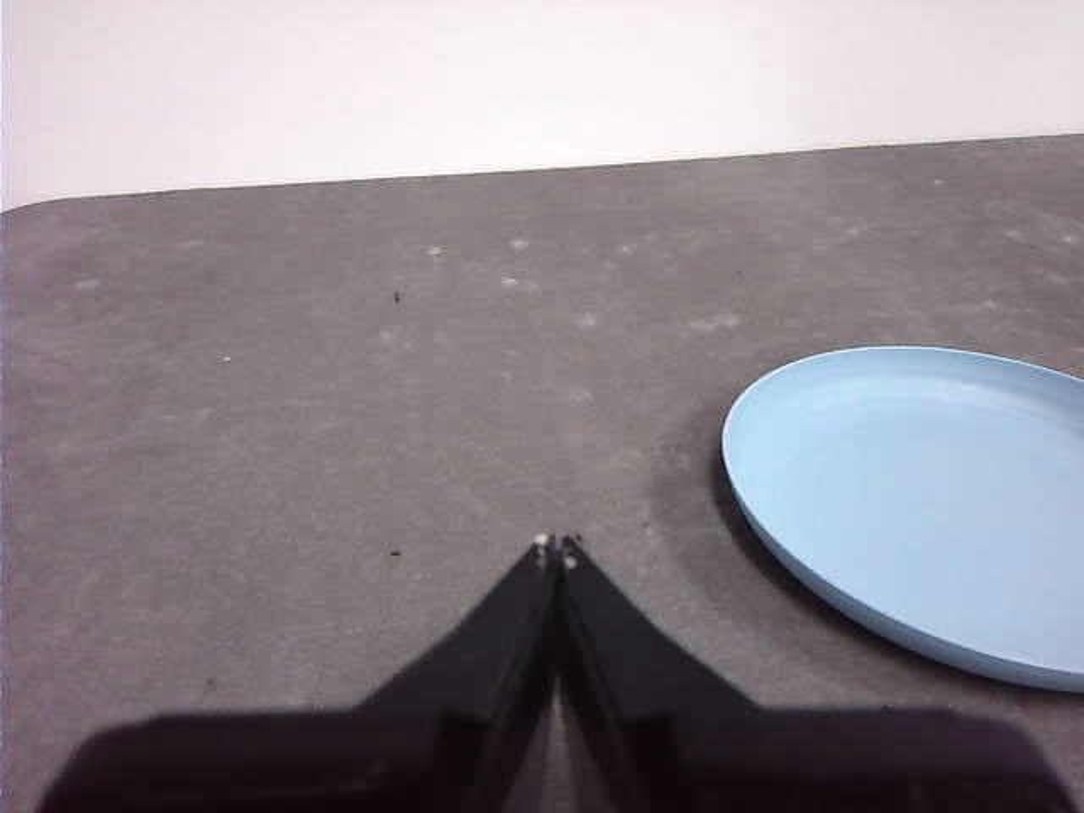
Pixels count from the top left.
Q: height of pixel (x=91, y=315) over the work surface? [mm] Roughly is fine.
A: 0 mm
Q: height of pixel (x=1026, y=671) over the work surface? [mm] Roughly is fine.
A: 16 mm
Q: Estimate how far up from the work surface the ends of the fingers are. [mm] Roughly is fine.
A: 119 mm
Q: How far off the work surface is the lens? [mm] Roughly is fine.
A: 210 mm
